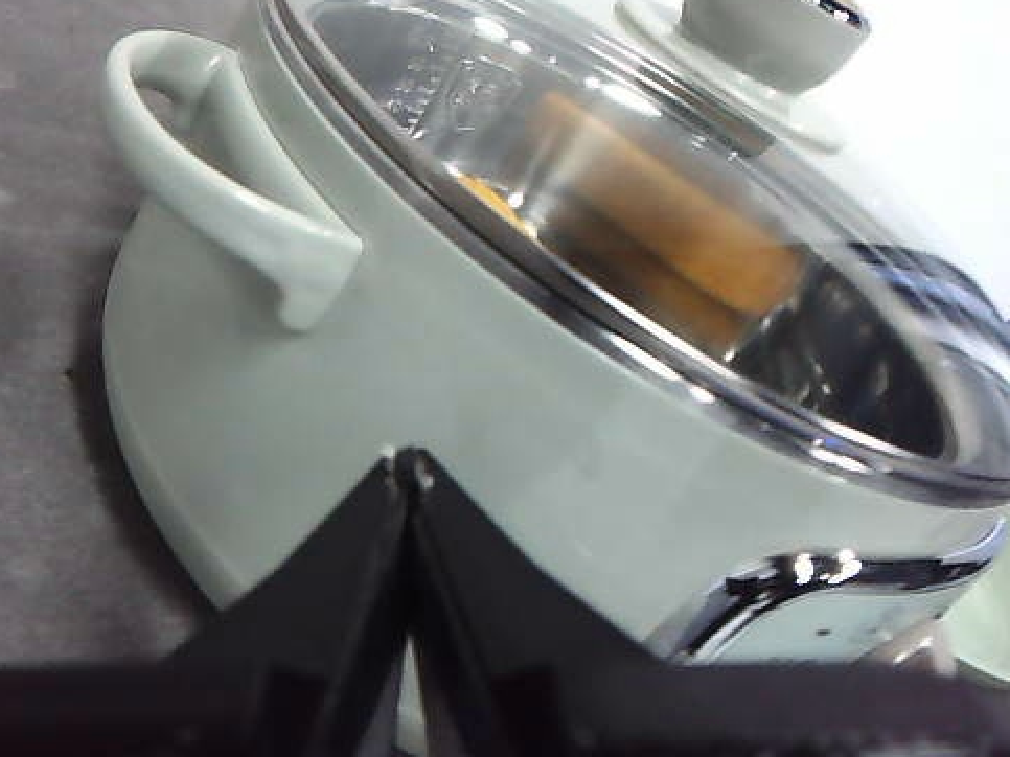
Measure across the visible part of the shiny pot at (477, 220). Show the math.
Physical size: about 26.1 cm
Edges: (117, 262), (998, 315)
Apparent size = sqrt((998 - 117)^2 + (315 - 262)^2) = 883 px
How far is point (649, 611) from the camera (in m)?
0.186
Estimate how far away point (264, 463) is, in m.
0.205
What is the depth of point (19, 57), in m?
0.419
